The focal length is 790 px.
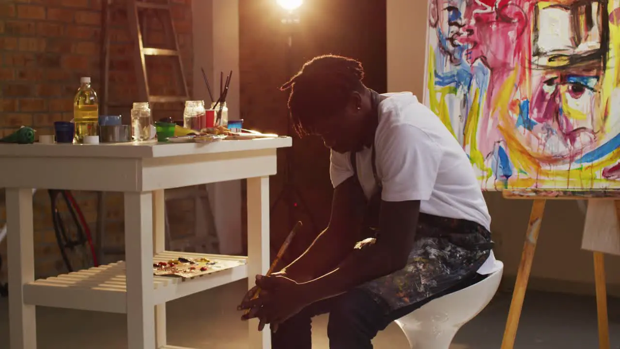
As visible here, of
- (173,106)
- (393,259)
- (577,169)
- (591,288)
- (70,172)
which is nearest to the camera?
(393,259)

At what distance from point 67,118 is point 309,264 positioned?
2.58 metres

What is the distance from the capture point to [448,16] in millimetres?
2867

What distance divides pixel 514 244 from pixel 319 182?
1.18 meters

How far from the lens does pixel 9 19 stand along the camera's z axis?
12.8 ft

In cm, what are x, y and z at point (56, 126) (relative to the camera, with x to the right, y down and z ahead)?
(-73, -14, 226)

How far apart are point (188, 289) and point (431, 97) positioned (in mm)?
1174

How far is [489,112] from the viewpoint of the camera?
9.09 ft

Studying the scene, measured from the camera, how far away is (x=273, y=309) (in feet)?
5.84

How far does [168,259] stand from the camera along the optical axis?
2572 mm

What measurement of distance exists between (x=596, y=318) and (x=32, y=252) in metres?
2.33

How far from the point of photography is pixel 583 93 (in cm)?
266

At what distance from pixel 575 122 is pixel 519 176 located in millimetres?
260

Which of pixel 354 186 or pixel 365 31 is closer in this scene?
pixel 354 186

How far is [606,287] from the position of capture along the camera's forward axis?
369cm

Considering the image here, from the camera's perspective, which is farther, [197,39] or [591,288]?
[197,39]

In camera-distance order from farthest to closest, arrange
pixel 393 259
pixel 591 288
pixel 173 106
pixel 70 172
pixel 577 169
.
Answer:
pixel 173 106, pixel 591 288, pixel 577 169, pixel 70 172, pixel 393 259

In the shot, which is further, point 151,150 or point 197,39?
point 197,39

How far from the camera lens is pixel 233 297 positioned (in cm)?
389

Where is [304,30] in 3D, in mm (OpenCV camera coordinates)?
(-32, -828, 4516)

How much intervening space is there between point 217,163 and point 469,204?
0.80 metres

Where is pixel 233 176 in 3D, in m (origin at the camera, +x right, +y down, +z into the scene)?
(-0.24, 0.01, 2.45)

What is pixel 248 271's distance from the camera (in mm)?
2584
